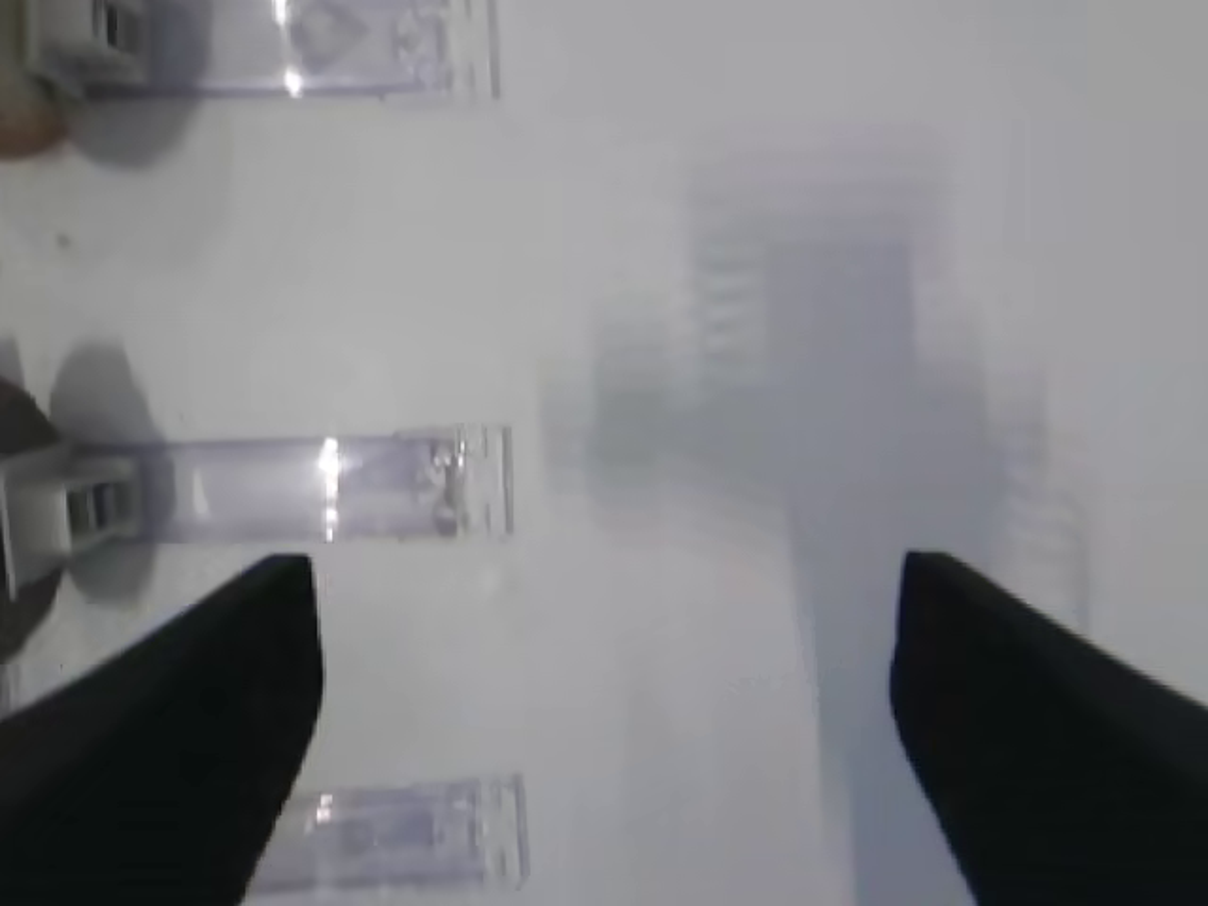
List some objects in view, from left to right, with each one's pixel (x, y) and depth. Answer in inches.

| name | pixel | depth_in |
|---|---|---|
| brown round object | [23, 427] | 10.5 |
| brown round object | [31, 123] | 10.2 |
| clear plastic tube | [193, 48] | 11.4 |
| clear plastic tube | [435, 482] | 12.1 |
| clear plastic tube | [470, 833] | 12.6 |

